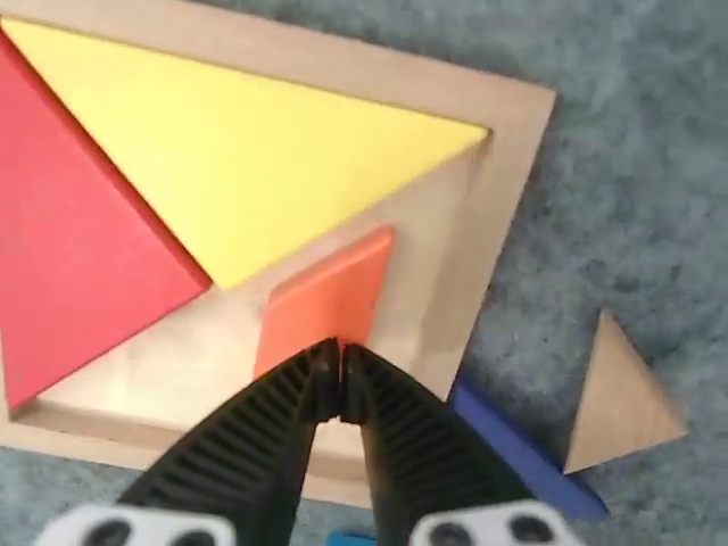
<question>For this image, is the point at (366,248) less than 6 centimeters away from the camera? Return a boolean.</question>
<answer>false</answer>
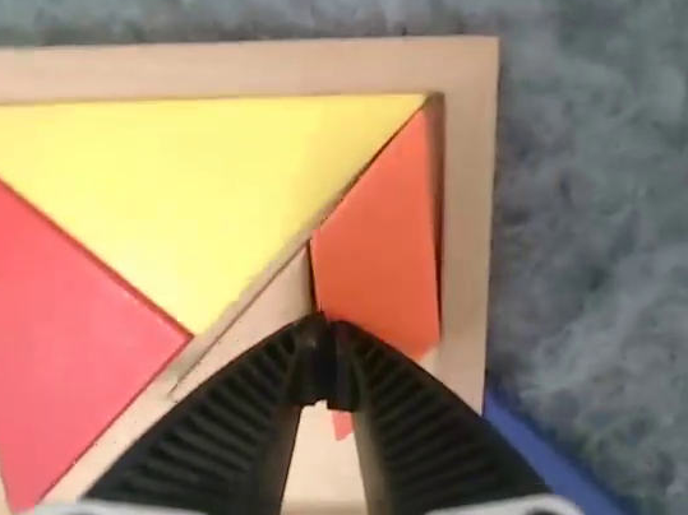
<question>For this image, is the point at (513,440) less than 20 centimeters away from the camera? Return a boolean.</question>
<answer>true</answer>
